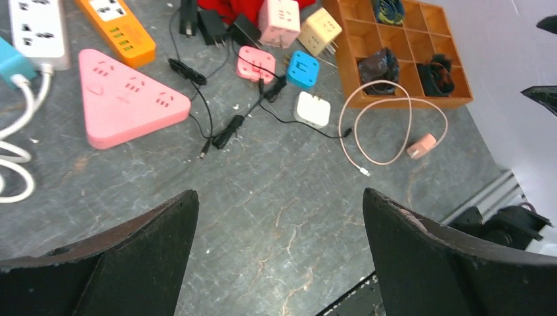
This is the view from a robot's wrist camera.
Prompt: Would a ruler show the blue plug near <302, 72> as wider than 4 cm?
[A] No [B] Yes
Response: [B] Yes

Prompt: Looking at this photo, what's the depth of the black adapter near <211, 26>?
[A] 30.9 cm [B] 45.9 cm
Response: [B] 45.9 cm

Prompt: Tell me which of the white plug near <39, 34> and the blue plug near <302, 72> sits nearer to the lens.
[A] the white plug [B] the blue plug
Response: [A] the white plug

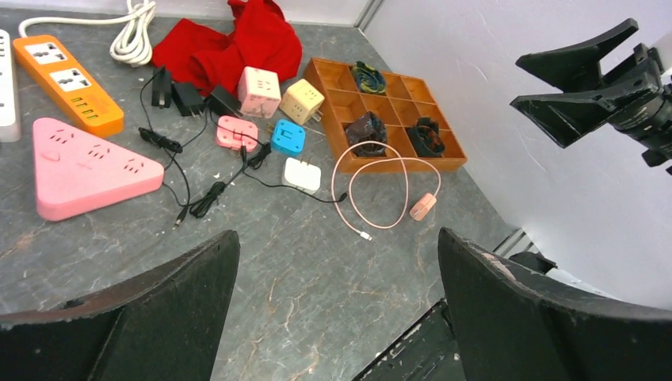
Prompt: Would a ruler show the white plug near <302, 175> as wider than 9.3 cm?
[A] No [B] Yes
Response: [A] No

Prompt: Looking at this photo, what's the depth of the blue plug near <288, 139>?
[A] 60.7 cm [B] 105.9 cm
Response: [A] 60.7 cm

